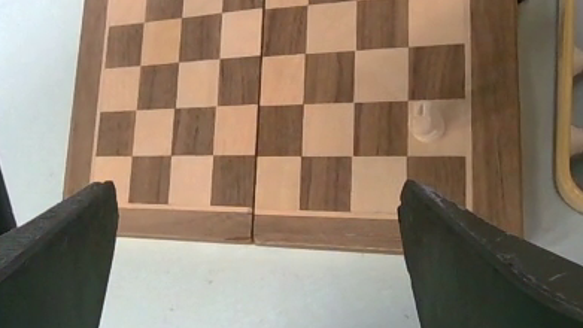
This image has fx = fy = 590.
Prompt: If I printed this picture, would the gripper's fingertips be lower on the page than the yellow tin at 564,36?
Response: Yes.

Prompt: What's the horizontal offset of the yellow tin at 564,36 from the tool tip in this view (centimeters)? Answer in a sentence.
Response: Compared with the fingertips, the yellow tin at 564,36 sits off to the side by 14.1 centimeters to the right.

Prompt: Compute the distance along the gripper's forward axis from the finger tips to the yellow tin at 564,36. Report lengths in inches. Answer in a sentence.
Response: The along-axis distance from the fingertips to the yellow tin at 564,36 works out to 4.7 inches.

